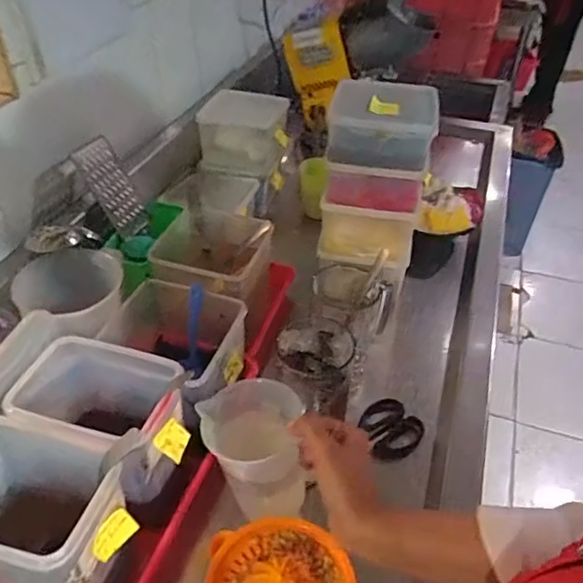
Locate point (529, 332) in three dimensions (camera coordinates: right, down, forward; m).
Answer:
(0.891, 0.156, 2.078)

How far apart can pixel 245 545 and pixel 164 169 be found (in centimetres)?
75.8

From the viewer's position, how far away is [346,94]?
2.489 ft

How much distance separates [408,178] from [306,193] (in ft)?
1.089

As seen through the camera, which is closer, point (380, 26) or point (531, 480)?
point (380, 26)

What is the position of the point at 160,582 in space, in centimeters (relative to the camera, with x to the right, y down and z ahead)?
(-13.0, 28.9, 55.1)

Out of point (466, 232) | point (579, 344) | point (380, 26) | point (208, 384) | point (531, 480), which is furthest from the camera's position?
point (579, 344)

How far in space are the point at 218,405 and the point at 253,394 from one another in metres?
0.035

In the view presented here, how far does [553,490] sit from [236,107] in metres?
1.387

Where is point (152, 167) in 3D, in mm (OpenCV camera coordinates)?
(-268, -240, 1068)

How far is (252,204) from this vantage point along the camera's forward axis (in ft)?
3.213

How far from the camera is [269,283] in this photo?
2.937 ft

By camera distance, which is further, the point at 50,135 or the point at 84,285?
the point at 50,135

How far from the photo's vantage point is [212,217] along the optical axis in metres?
0.793

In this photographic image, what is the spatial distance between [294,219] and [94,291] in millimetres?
493

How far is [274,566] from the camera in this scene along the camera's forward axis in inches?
19.04

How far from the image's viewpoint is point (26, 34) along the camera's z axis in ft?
2.094

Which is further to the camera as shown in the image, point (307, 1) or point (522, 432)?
point (522, 432)

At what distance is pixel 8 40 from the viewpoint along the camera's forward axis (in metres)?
0.623

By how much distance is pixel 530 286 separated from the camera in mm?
2437

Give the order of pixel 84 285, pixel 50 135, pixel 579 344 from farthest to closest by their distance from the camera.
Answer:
pixel 579 344
pixel 50 135
pixel 84 285

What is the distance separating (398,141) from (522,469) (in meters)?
1.298

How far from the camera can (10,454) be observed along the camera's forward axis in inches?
20.59
